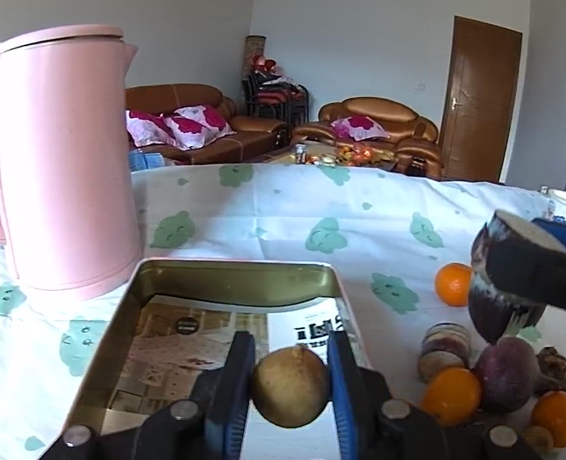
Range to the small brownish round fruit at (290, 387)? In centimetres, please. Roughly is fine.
9
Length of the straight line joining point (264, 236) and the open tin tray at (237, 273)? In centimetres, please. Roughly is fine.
14
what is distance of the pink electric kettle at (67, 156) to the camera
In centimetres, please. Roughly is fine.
24
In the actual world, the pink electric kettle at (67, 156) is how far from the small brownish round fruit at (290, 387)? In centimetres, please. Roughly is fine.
25
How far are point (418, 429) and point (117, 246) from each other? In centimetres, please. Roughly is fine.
30
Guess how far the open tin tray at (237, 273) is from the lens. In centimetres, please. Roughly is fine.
27
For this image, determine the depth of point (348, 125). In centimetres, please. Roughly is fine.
348
